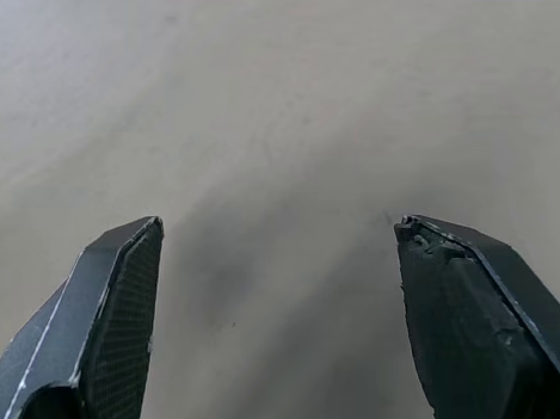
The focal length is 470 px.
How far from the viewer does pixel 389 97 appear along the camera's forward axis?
13.9 centimetres

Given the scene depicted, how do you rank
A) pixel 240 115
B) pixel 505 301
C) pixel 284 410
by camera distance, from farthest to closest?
pixel 240 115, pixel 284 410, pixel 505 301

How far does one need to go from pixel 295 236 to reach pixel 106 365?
6.2 cm

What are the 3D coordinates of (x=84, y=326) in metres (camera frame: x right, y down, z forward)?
(-0.026, 0.016, 0.062)

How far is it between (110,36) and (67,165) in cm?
5.0

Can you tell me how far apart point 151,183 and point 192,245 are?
22mm

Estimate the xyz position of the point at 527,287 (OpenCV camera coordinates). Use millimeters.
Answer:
(34, 11, 70)

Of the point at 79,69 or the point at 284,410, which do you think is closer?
the point at 284,410

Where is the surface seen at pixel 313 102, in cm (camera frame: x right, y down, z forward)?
(1.0, -3.1, 13.8)

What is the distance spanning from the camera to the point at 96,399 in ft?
0.20

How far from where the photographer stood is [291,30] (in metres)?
0.15

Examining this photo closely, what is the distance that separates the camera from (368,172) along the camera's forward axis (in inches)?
5.01

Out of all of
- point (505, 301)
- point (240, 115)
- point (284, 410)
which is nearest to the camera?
point (505, 301)

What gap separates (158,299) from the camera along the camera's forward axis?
0.11 metres

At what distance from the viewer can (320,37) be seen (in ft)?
0.49

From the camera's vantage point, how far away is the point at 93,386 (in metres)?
0.06

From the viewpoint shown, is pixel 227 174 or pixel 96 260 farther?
pixel 227 174

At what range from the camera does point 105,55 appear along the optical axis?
0.472ft

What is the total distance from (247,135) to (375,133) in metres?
0.04

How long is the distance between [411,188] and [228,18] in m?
0.08

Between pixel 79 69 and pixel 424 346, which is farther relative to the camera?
pixel 79 69

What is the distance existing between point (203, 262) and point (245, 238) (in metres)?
0.01

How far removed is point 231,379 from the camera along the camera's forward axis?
0.10 metres
